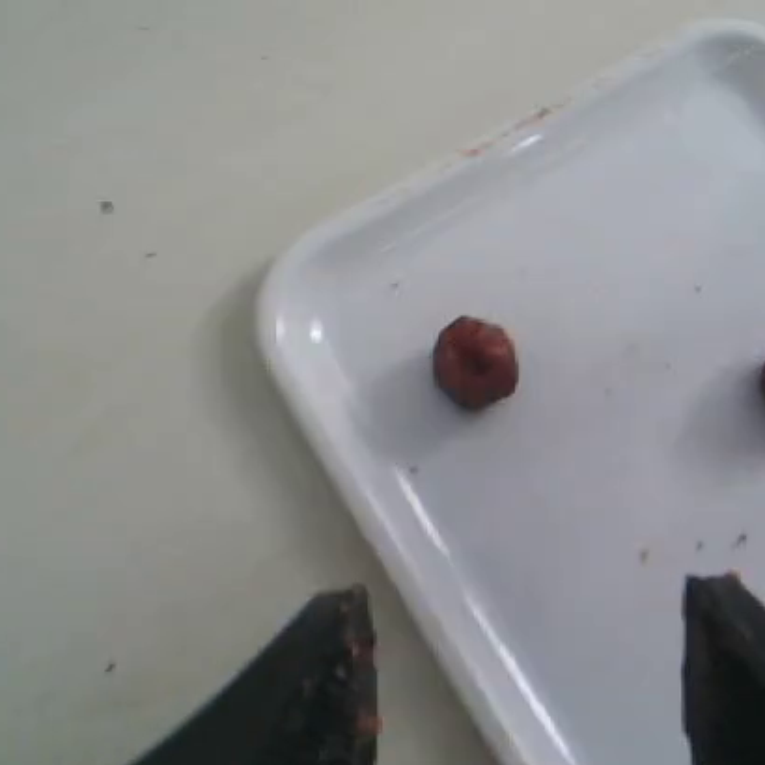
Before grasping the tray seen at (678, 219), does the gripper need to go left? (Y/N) N
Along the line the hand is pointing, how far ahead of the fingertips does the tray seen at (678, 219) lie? Projected onto the approach axis, the distance from the fingertips to the tray seen at (678, 219) comes to 20.2cm.
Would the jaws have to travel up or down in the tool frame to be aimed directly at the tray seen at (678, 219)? In the gripper's frame, the vertical direction toward the tray seen at (678, 219) is up.
